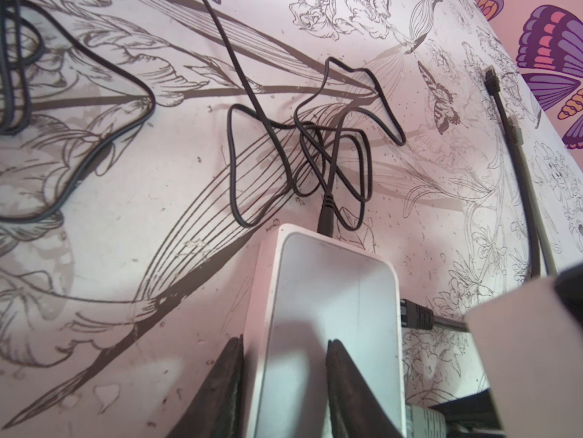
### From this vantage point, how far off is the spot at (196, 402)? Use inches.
Around 2.6 inches.

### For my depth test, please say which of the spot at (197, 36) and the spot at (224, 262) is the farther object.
The spot at (197, 36).

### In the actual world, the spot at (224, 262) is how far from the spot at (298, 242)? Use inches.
Around 1.4 inches.

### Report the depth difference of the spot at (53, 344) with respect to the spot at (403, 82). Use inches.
Around -6.6 inches.

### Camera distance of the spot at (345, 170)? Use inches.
Around 6.6 inches.

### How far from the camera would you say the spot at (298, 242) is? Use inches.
Around 4.0 inches.

